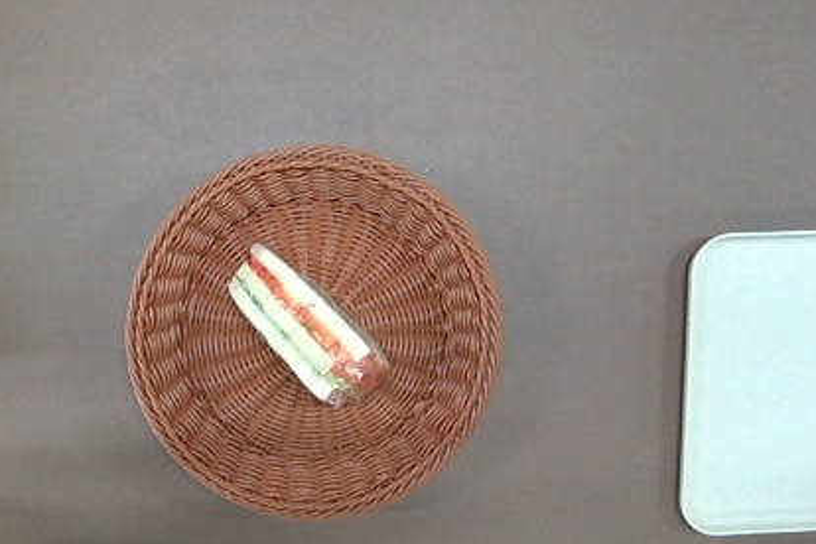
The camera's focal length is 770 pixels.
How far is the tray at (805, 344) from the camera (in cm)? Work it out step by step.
Real span ≈ 25.2 cm
Opposite edges: (805, 233), (805, 529)
Span in pixels = 529 − 233 = 296 px
Depth = focal length × real span / span in pixels = 770 × 25.2 / 296 = 65.6 cm
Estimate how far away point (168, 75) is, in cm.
59.3
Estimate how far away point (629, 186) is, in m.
0.611
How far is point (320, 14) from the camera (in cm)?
58.8
